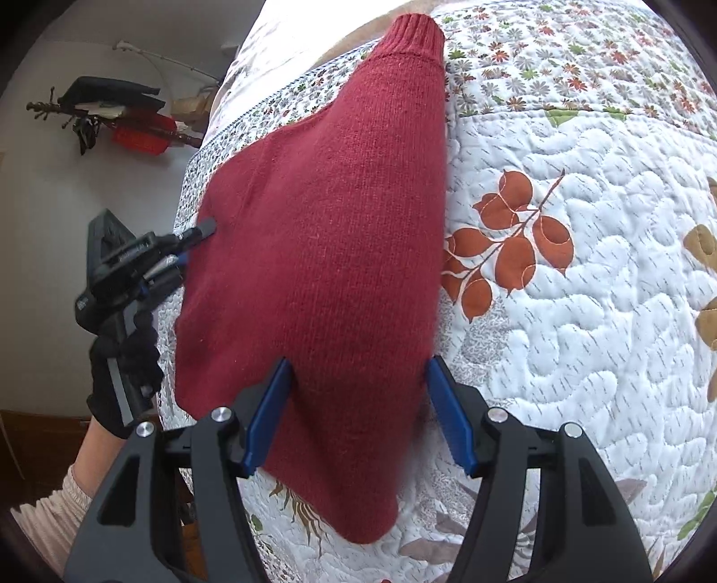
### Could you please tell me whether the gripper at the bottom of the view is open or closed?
The gripper is open.

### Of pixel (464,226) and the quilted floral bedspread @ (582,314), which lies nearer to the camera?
the quilted floral bedspread @ (582,314)

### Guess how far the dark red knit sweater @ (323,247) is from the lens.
approximately 12.0 centimetres

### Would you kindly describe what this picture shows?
A wrist-level view shows a dark red knitted garment lying on a white quilted bedspread with leaf and flower patterns, with blue-tipped gripper fingers in front and a gloved hand holding another black gripper at the left.

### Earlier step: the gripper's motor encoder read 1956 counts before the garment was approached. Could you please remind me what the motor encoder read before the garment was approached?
The motor encoder read 1956 counts.

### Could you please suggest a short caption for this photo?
Folding knitwear on a bed

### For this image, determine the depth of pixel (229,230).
approximately 21.3 centimetres

